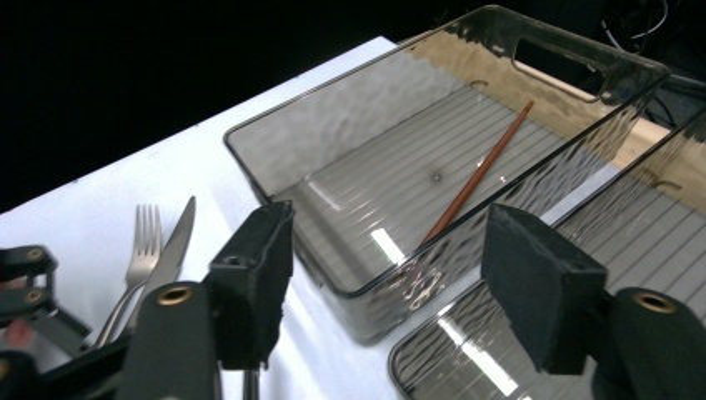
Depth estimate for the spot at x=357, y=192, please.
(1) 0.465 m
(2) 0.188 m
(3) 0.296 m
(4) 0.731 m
3
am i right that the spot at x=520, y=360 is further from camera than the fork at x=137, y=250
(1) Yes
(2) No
2
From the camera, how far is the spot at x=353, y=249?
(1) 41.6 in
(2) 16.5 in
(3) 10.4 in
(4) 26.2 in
3
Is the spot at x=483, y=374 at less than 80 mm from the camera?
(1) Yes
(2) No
2
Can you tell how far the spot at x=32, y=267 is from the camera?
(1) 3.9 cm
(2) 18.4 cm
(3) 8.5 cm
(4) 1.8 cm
2
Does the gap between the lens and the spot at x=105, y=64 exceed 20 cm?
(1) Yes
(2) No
1
